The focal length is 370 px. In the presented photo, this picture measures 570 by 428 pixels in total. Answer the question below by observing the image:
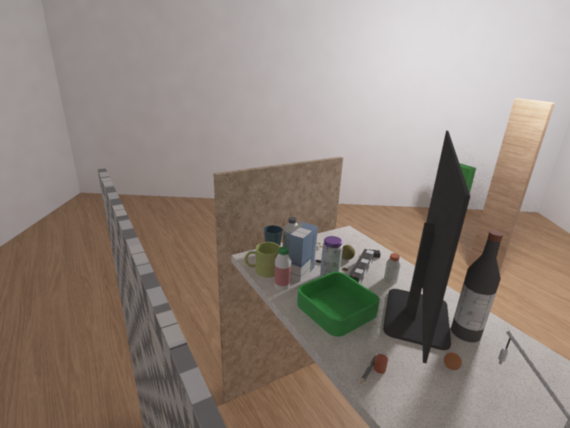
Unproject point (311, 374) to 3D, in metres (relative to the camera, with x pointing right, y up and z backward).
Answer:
(0.135, -0.836, -1.909)

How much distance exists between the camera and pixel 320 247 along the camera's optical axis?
1371 millimetres

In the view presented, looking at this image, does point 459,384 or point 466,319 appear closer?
point 459,384

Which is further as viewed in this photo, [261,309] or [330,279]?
[261,309]

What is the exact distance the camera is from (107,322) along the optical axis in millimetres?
2205

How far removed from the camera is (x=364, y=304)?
107.6 centimetres

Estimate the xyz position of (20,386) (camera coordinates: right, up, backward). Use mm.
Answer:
(-1283, -834, -1780)

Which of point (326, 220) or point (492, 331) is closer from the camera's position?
point (492, 331)

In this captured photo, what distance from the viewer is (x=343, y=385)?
2.684 feet

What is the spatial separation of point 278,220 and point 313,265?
31.3cm

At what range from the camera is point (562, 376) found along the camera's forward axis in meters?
0.865

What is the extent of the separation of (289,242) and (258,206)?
1.038ft

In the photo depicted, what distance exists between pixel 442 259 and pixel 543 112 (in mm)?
2193

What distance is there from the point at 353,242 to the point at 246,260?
0.455 metres

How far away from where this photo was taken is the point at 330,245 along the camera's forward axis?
1.120m

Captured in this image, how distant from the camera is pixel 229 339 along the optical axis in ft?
5.231

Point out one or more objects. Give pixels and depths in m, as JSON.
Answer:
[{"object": "jar", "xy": [330, 255], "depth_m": 1.131}, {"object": "mug", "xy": [264, 260], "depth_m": 1.166}, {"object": "ball", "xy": [452, 361], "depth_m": 0.851}]

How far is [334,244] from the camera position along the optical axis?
44.02 inches
